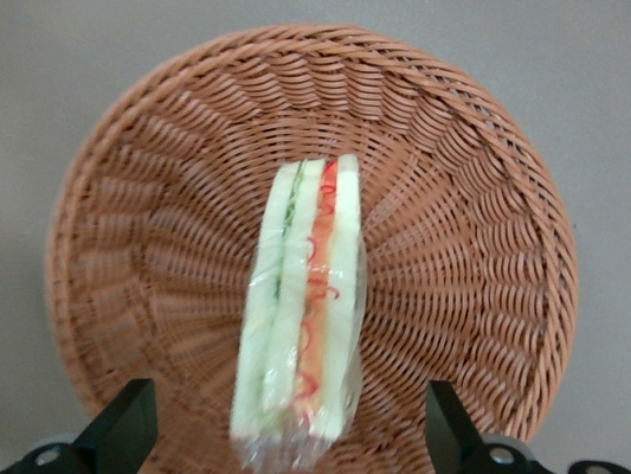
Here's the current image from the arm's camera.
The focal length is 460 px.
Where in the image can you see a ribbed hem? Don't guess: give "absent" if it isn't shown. absent
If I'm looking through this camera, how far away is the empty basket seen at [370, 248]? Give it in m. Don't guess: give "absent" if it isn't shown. absent
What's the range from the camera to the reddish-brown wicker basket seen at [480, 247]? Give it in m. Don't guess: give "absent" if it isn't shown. roughly 0.270 m
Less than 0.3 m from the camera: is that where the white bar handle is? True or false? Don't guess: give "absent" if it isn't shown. absent
